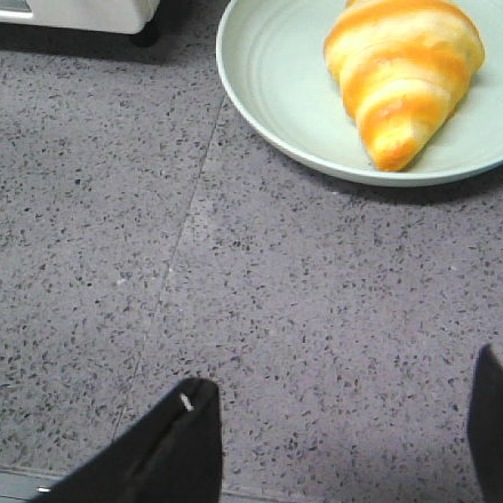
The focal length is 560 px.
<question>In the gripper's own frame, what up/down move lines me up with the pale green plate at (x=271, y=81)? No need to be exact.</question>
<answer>up by 2 in</answer>
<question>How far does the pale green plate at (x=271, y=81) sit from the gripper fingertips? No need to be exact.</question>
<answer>10 in</answer>
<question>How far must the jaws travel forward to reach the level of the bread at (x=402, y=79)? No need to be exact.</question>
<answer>7 in</answer>
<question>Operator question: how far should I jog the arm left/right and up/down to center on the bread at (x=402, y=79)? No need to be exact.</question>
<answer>right by 1 in; up by 2 in</answer>
